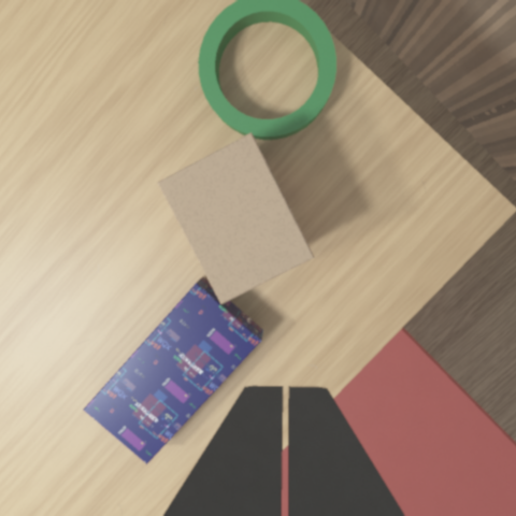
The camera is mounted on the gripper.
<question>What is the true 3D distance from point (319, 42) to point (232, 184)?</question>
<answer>133 mm</answer>
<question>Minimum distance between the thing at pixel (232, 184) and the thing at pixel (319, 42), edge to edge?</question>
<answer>5 mm</answer>
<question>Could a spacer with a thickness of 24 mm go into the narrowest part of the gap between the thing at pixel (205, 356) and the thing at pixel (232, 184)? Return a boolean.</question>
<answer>False</answer>
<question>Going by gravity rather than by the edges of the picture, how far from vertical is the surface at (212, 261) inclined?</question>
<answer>90 degrees</answer>
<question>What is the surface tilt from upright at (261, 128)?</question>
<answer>90 degrees</answer>
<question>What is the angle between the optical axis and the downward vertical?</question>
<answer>7 degrees</answer>
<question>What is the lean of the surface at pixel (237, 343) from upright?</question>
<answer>90 degrees</answer>
